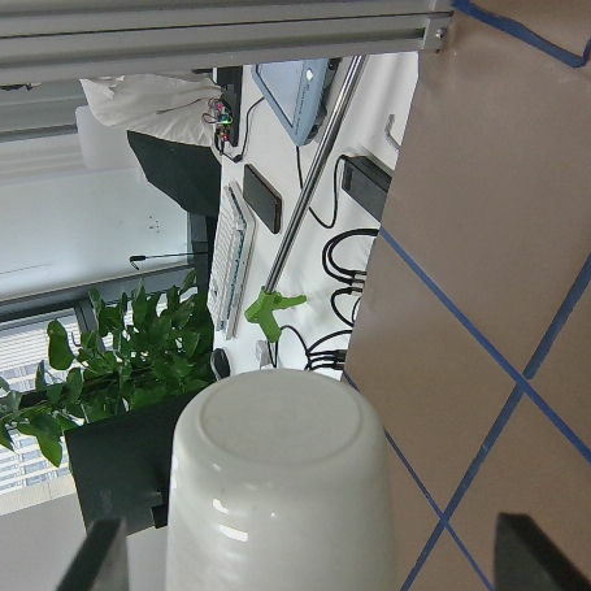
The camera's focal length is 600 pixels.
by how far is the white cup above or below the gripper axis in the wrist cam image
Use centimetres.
up by 1.0 cm
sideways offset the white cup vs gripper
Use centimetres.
left by 0.7 cm
